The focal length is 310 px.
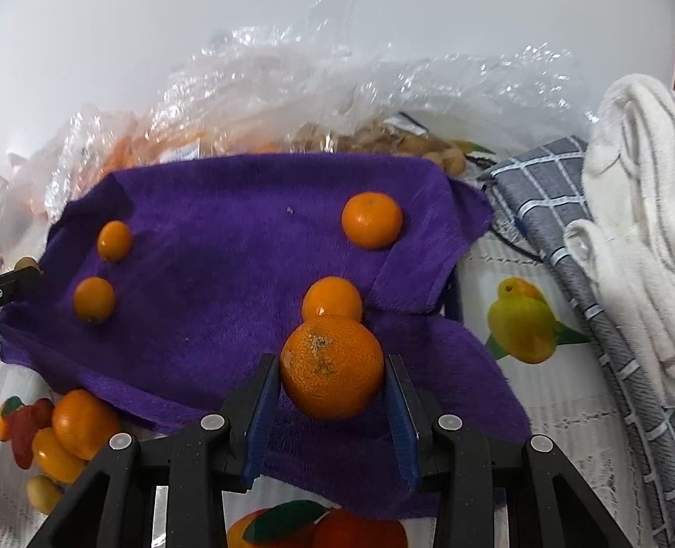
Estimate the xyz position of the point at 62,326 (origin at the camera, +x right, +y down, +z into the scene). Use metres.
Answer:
(-0.219, 0.040, 0.176)

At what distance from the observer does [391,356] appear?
0.367 ft

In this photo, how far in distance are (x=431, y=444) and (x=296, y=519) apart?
3.44 inches

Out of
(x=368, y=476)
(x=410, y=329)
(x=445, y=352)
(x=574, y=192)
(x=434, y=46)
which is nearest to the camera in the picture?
(x=368, y=476)

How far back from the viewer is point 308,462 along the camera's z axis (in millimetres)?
103

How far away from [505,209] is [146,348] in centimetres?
27.9

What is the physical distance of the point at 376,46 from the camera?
8.39 inches

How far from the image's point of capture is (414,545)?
0.096 meters

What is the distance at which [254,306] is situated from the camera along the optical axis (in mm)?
182

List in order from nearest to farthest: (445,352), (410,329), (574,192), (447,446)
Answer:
(447,446)
(445,352)
(410,329)
(574,192)

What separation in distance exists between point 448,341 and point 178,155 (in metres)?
0.291

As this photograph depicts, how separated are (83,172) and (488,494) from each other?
42.5cm

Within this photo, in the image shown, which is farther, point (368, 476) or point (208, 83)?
point (208, 83)

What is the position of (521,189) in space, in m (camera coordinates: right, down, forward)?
(0.135, -0.063, 0.197)

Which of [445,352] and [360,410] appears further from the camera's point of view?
[445,352]

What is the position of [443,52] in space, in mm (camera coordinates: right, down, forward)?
(104, -215, 237)

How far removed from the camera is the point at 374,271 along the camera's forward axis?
0.641ft

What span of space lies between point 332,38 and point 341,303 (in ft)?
0.744

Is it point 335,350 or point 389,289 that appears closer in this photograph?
point 335,350

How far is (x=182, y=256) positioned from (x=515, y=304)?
0.235 m

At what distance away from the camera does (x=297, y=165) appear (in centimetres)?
23.9

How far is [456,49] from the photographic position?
0.237 meters

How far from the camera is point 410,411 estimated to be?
3.18 inches
